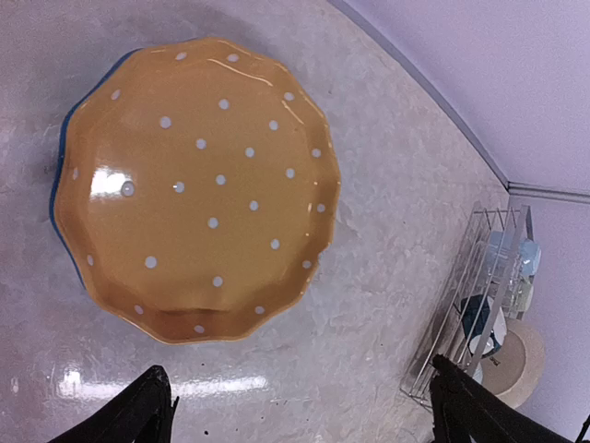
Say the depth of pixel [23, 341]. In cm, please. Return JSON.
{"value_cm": 15.1}

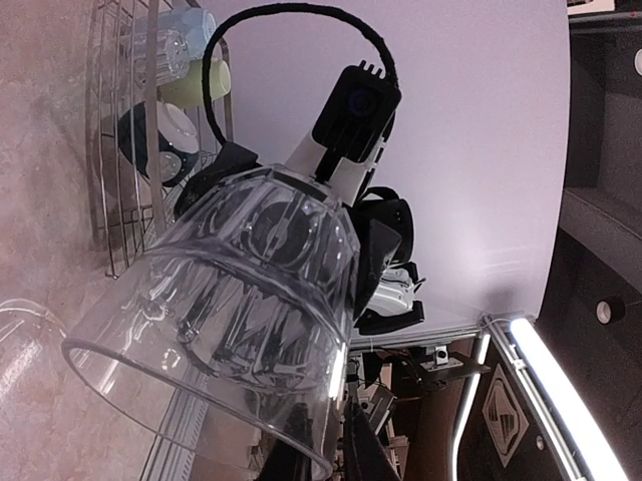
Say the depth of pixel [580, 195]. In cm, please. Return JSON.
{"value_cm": 228.2}

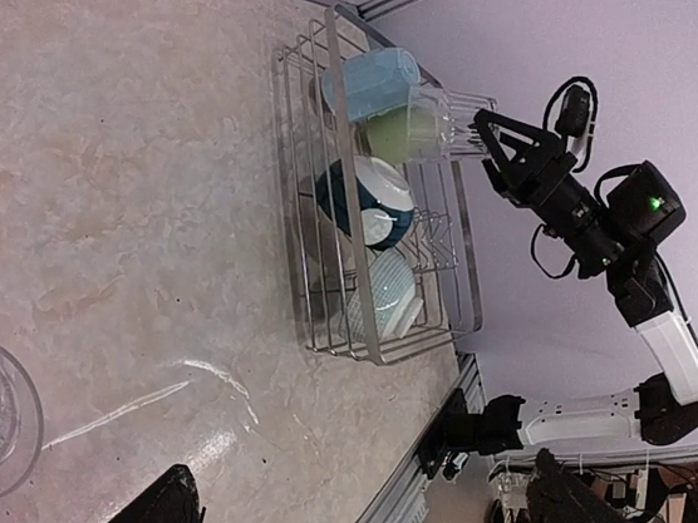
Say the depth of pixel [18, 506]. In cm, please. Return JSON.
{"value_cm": 21.0}

